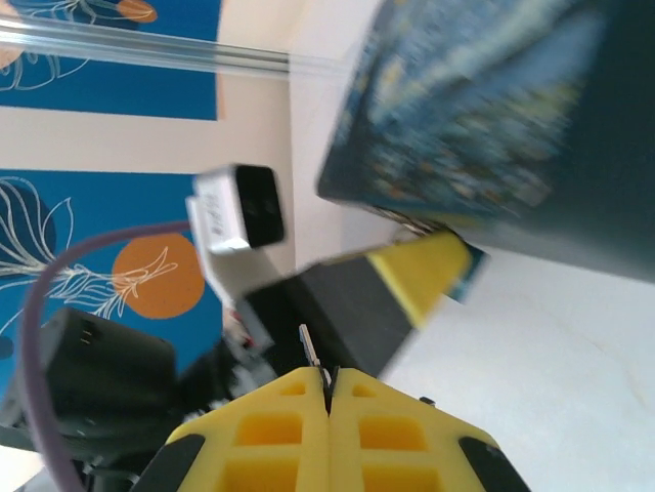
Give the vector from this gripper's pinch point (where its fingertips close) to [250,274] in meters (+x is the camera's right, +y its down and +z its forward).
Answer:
(-0.039, -0.020, 0.108)

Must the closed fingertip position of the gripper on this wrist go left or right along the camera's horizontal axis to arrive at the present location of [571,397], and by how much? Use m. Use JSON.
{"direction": "right", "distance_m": 0.125}

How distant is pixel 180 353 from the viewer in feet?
2.413

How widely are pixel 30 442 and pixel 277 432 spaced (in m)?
0.182

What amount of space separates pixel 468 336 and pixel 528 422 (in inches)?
2.59

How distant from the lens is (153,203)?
74.3 cm

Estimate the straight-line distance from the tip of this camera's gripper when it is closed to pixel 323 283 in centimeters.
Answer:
8.2

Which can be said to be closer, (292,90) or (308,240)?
(308,240)

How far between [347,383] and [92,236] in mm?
754

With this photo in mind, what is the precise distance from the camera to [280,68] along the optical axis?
82.1 cm

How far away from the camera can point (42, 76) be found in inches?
27.58

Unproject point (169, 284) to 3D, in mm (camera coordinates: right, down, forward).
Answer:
(-288, 71, 740)

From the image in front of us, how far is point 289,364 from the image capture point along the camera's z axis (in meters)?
0.170

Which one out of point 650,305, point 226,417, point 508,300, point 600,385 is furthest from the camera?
point 508,300

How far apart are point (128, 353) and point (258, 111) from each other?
704 mm

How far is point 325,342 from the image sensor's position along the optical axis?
0.178m

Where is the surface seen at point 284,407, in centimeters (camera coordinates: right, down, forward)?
(-0.7, 2.9, 7.2)

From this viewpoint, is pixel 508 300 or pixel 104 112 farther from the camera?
pixel 104 112

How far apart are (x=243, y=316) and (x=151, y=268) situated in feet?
2.069

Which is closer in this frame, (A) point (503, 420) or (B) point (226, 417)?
(B) point (226, 417)

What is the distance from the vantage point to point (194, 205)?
0.193m

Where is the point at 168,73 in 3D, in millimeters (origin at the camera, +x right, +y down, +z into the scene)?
(-302, -332, 768)

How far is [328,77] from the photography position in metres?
0.551

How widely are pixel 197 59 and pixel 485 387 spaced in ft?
2.501

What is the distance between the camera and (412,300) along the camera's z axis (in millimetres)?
158

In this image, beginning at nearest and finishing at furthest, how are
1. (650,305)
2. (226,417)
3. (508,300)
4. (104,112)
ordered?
(226,417) → (650,305) → (508,300) → (104,112)

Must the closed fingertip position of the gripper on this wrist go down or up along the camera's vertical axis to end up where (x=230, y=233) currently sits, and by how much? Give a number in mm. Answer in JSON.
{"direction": "up", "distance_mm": 40}
